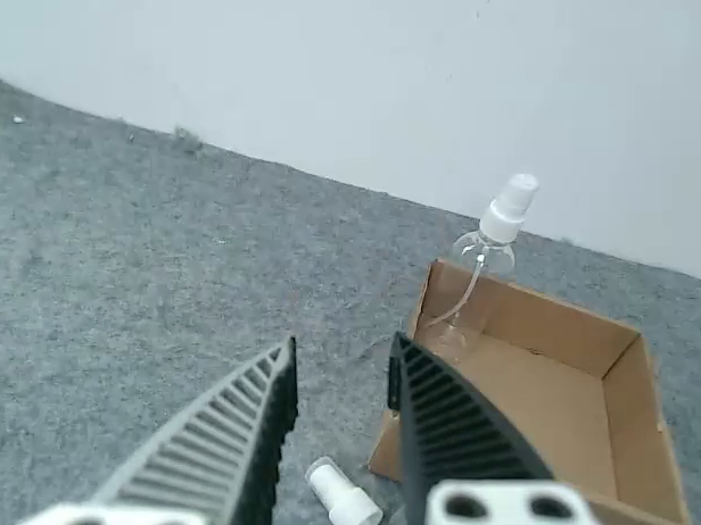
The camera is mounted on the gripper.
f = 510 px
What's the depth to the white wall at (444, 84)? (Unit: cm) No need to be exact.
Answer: 53 cm.
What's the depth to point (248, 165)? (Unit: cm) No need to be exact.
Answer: 55 cm.
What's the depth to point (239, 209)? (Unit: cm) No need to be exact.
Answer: 49 cm.
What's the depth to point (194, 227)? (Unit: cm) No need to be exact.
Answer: 46 cm.
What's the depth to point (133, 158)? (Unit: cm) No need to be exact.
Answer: 52 cm.
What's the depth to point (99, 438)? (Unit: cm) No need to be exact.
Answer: 30 cm.
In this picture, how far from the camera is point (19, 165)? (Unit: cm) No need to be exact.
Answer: 48 cm.
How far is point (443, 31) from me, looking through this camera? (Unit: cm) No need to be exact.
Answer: 50 cm.
